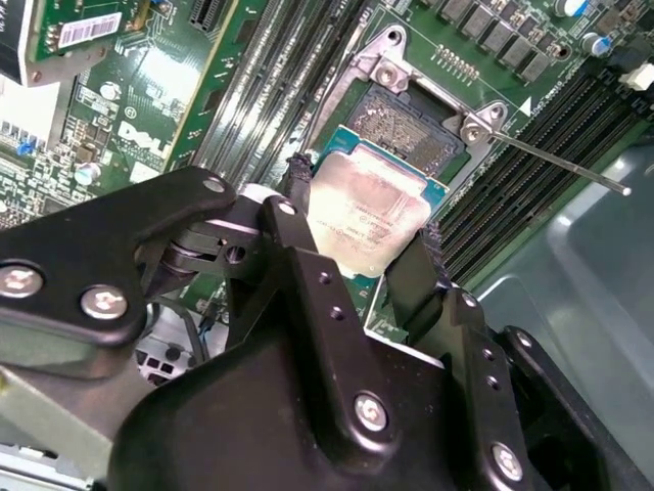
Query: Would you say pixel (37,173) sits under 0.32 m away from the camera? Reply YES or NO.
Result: YES
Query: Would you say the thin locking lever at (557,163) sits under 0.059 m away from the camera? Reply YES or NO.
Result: NO
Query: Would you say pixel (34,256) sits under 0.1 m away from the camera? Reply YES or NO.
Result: YES
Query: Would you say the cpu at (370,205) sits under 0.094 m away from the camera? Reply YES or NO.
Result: NO
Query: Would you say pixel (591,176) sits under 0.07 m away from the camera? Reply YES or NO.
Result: NO
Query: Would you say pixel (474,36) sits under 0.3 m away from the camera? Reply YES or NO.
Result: YES
